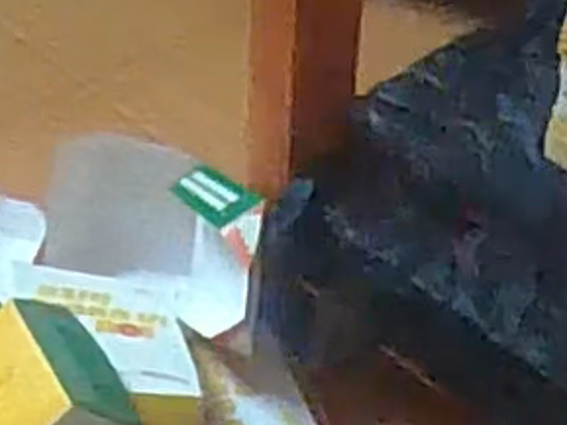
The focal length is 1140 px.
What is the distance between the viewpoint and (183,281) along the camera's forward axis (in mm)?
817

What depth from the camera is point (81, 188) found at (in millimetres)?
810

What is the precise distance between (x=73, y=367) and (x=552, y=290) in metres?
0.27

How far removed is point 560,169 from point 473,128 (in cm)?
6.3

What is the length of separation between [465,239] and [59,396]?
25.3 cm

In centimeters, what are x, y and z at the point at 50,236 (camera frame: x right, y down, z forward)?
(-16.9, 1.7, 82.1)

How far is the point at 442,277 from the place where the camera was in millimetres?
653

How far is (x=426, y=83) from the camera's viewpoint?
79.2cm

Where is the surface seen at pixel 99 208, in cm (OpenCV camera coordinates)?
(-13.2, -0.3, 81.3)

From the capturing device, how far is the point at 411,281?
65.0cm

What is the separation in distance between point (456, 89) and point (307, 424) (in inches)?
9.79

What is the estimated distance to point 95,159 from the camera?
0.80 metres

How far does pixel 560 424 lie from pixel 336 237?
0.16 m

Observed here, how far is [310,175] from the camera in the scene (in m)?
0.67

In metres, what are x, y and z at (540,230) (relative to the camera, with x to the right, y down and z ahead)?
(0.153, 0.011, 0.685)

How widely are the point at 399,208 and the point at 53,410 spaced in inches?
9.41

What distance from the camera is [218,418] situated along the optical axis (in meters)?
0.72

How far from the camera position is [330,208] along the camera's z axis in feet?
2.20

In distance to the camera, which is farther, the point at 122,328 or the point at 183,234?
the point at 183,234
